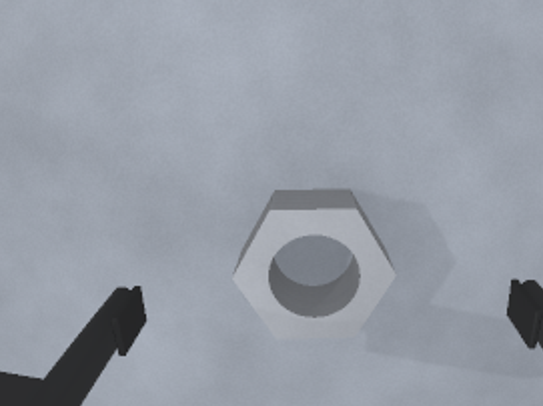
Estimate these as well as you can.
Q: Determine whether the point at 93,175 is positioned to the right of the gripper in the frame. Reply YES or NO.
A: NO.
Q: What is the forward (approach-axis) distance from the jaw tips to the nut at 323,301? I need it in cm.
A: 1.8 cm.
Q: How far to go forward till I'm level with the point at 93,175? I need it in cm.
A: 2.7 cm.
